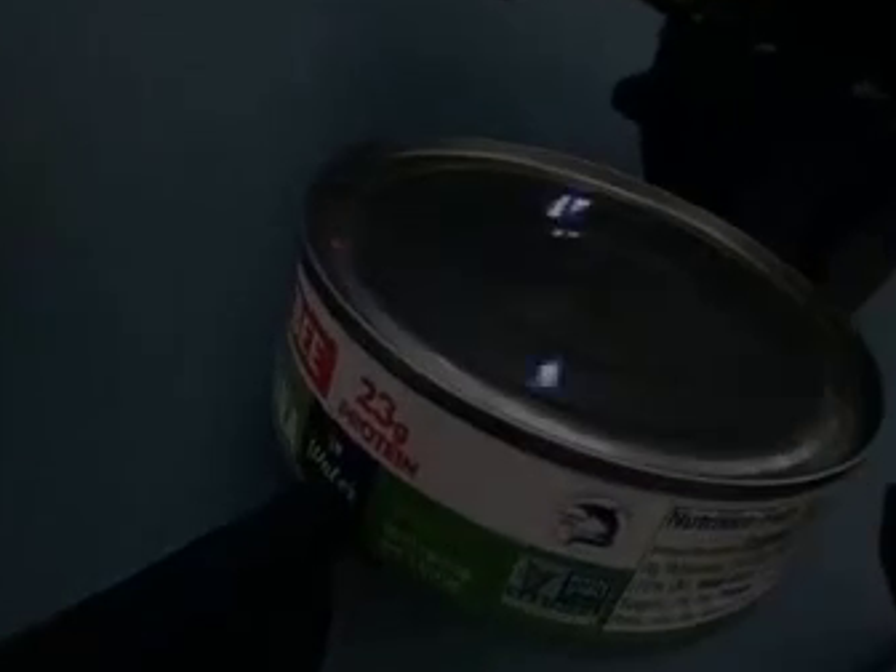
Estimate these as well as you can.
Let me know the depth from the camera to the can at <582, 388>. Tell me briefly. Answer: The can at <582, 388> sits 103 millimeters from the camera.
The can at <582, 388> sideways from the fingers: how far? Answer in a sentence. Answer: Laterally, the can at <582, 388> lies away from the gripper tips by 5 millimeters left.
